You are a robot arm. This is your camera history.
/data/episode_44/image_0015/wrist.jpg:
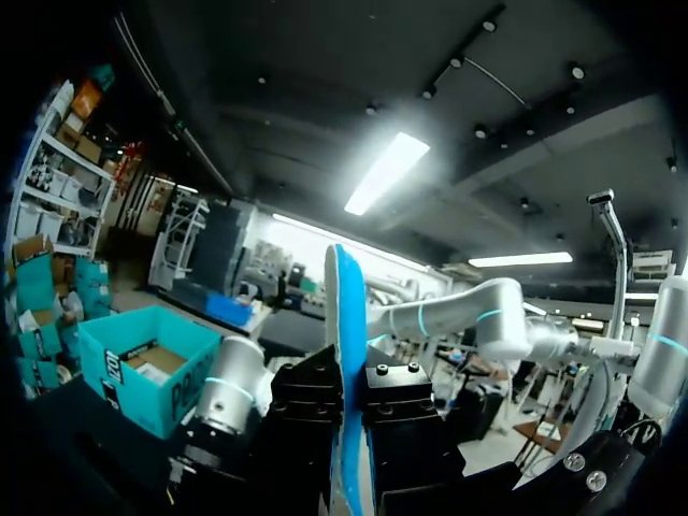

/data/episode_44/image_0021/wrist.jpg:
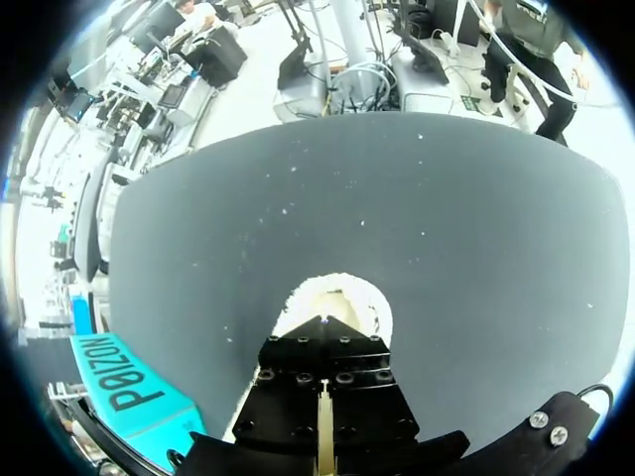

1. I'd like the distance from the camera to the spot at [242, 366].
Approximately 0.18 meters.
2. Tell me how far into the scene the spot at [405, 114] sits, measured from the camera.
About 0.17 meters from the camera.
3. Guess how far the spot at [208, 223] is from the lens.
I'd say 0.22 meters.
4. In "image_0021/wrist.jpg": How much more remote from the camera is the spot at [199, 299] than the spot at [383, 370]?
It's 0.14 meters farther away.
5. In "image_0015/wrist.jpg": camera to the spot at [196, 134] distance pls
It's 2.34 meters away.
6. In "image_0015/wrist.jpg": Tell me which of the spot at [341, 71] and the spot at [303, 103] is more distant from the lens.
The spot at [303, 103].
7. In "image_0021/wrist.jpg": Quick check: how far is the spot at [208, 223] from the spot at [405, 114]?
Straight line: 0.24 meters.
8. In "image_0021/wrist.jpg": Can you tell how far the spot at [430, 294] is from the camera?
Roughly 0.15 meters.
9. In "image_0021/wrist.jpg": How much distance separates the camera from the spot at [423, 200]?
Around 0.16 meters.
